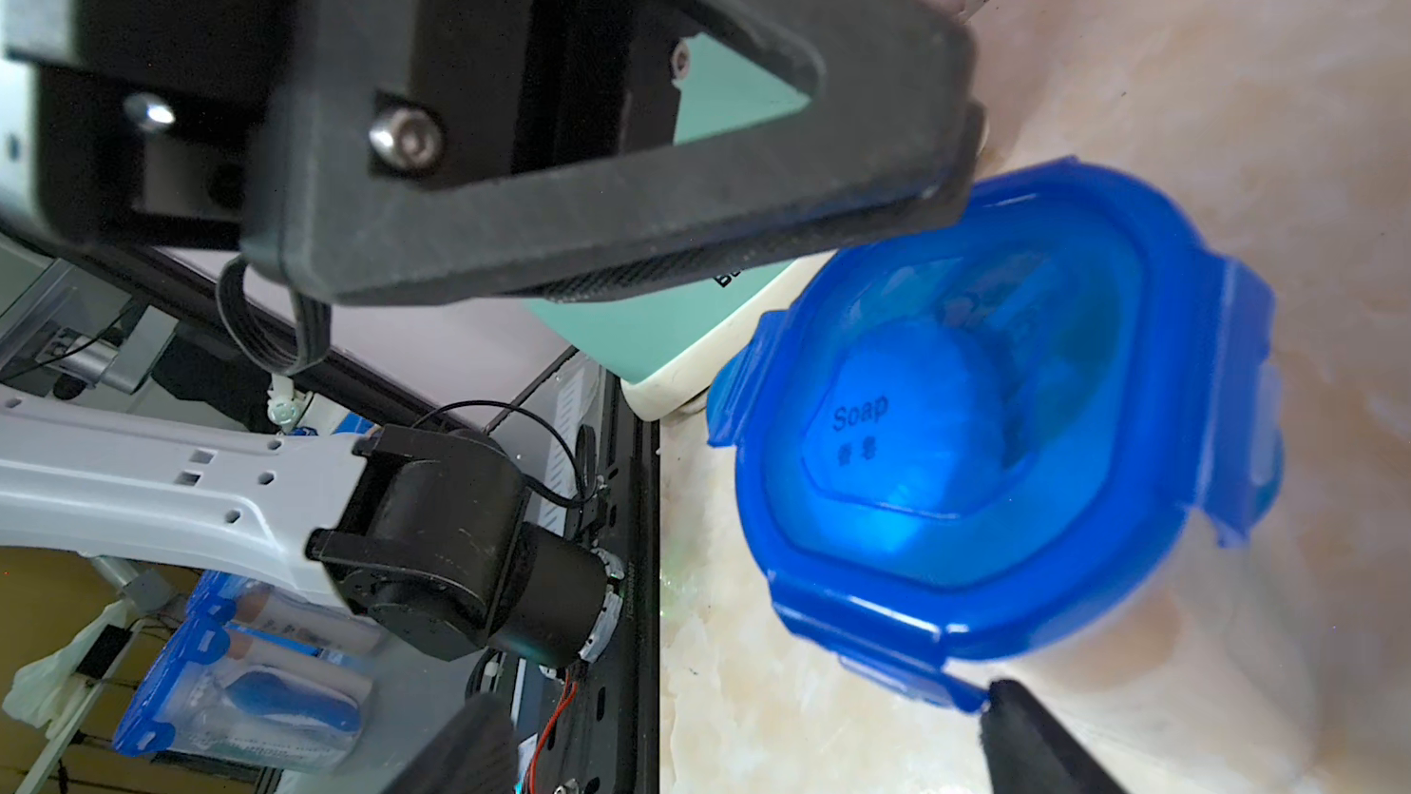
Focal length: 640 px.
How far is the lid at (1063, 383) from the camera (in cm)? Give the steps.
Actual span ~ 8.5 cm
Edge pixels: (764, 568), (1249, 270)
Apparent span = sqrt((1249 - 764)**2 + (568 - 270)**2) = 569 px
Distance = focal length * actual span / apparent span = 640 * 8.5 / 569 = 9.6 cm
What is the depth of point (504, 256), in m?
0.077
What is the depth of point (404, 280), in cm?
7.8
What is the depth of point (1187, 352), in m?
0.086
